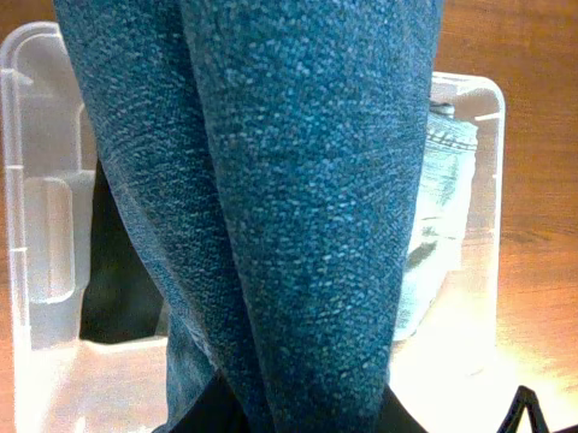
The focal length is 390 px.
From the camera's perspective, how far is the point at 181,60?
6.6 cm

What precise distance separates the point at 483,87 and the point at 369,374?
35.0 cm

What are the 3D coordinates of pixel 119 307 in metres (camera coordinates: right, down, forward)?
(-0.142, 0.077, 0.333)

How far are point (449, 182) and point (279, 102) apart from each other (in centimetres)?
30.8

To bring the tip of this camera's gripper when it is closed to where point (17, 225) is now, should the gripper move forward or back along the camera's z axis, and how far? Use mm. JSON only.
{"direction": "forward", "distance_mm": 155}

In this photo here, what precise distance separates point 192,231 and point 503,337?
60.3 cm

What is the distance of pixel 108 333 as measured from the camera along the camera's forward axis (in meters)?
0.336

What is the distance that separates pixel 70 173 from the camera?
13.03 inches

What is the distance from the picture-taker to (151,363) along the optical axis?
383 millimetres

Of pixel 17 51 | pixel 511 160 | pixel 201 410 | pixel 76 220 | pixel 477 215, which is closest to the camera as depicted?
pixel 201 410

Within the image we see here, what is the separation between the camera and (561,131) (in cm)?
55.6

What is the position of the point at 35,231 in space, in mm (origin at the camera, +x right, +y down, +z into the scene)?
(-172, 10, 269)

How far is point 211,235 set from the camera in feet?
0.230

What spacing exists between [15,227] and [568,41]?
702mm

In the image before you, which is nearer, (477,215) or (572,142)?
(477,215)

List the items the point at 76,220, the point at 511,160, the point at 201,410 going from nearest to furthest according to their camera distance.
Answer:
the point at 201,410 → the point at 76,220 → the point at 511,160

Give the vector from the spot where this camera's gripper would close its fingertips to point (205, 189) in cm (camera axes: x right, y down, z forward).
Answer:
(-1.7, -3.9, -2.6)

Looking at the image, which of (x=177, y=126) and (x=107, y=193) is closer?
(x=177, y=126)

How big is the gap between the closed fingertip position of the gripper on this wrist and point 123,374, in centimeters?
34.3

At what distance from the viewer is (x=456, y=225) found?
355 mm

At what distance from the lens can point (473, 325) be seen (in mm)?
372

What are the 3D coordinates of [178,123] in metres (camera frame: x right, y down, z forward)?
(-0.019, -0.016, 0.068)

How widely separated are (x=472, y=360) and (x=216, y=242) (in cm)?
38.1

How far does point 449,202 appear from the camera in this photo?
13.48 inches

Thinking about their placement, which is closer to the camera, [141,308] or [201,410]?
[201,410]

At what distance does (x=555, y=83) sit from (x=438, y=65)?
0.204 m

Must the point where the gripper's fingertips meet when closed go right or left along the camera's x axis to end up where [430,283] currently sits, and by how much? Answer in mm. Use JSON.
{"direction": "right", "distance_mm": 131}
